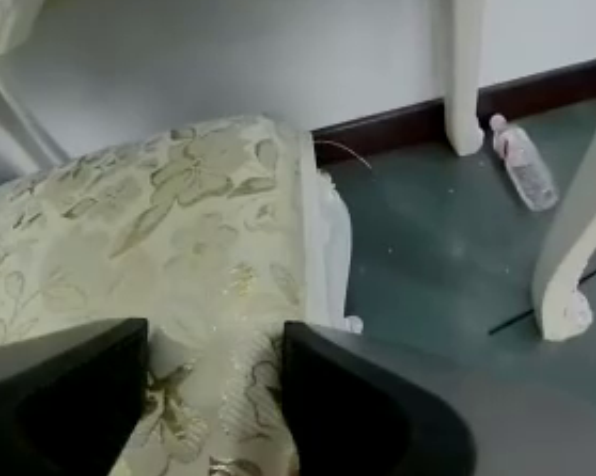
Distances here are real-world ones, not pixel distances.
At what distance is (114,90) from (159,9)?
0.210m

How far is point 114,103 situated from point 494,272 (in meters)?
0.786

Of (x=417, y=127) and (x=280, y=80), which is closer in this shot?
(x=280, y=80)

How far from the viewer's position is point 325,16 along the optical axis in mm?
477

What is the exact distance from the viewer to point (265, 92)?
591 millimetres

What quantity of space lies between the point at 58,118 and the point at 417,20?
0.794 meters

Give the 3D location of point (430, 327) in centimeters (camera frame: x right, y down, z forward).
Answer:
(20.2, 13.9, 50.4)

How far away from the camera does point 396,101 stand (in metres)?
0.626

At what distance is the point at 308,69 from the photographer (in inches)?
21.96

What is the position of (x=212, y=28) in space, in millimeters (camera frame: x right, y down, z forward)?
(-138, -365, 475)

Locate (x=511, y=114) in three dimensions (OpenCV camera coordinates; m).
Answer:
(0.477, -0.242, 0.641)

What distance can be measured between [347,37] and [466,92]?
0.756 ft

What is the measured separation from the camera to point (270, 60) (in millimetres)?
537

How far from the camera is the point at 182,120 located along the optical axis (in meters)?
0.625

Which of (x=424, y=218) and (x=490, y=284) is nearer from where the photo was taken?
(x=490, y=284)

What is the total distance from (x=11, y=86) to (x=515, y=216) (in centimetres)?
107.8

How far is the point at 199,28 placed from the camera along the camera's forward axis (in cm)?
47.2

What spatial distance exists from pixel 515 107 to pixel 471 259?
0.364 meters

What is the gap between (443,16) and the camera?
0.436 m

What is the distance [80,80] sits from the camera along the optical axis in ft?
1.692
